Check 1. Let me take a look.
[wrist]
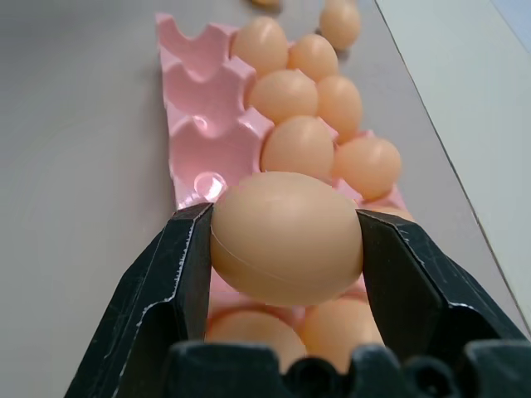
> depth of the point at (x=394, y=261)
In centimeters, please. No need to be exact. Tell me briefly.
Maybe 8 centimeters.
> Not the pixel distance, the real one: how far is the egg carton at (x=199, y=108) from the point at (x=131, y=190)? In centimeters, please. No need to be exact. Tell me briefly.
Approximately 7 centimeters.
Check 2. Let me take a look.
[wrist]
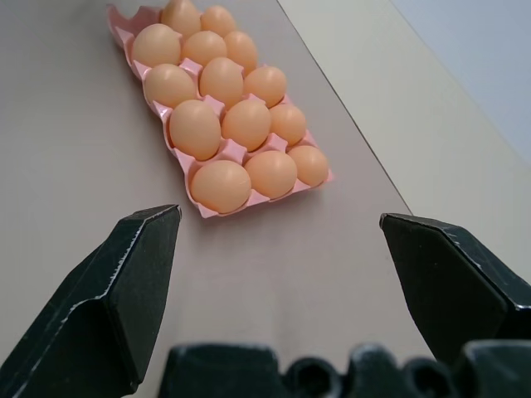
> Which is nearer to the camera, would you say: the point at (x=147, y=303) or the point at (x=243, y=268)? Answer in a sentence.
That's the point at (x=147, y=303).
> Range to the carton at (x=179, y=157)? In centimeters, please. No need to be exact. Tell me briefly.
About 24 centimeters from the camera.
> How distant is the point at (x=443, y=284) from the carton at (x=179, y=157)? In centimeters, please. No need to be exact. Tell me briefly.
About 20 centimeters, straight-line.
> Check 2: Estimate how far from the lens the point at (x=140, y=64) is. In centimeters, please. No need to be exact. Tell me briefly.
Around 27 centimeters.
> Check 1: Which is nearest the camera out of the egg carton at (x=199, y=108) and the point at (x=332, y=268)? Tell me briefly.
The point at (x=332, y=268), it seems.
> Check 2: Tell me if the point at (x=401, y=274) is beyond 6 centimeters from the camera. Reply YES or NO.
YES
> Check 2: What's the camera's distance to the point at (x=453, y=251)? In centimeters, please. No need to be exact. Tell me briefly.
Roughly 7 centimeters from the viewpoint.
